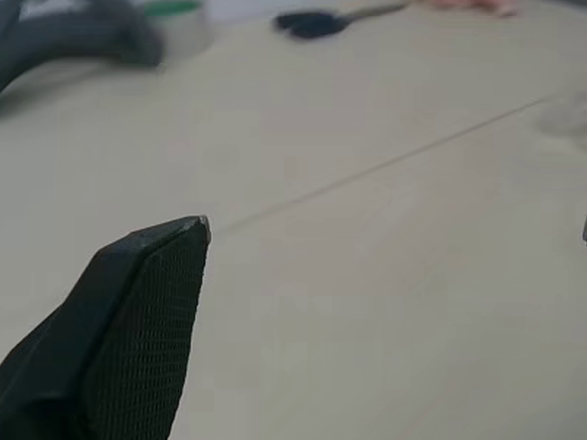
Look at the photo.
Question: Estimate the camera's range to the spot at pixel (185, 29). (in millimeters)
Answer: 596mm.

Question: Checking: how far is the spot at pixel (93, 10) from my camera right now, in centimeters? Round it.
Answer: 53cm.

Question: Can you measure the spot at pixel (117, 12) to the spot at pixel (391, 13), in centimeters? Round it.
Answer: 35cm.

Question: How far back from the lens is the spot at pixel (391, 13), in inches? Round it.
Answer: 28in.

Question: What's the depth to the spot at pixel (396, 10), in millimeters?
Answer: 727mm.

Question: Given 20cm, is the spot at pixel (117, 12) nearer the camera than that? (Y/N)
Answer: N.

